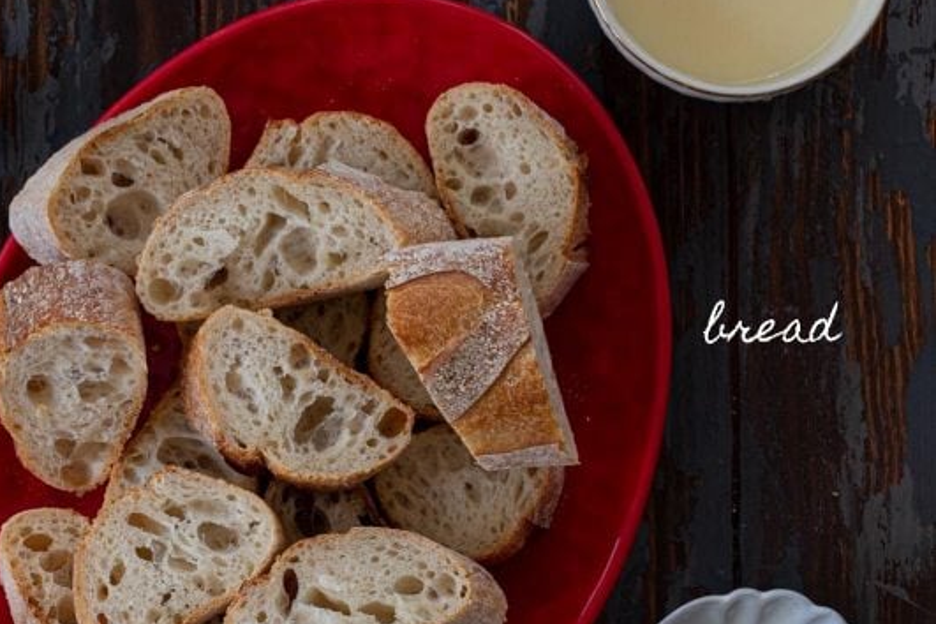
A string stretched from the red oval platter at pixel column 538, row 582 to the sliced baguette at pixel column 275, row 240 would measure 154 mm.
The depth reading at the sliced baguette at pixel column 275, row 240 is 885 mm.
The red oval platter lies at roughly 900 mm from the camera.
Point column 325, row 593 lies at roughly 867 mm from the camera.
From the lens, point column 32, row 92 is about 958 mm away.
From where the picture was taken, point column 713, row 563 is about 945 mm away.
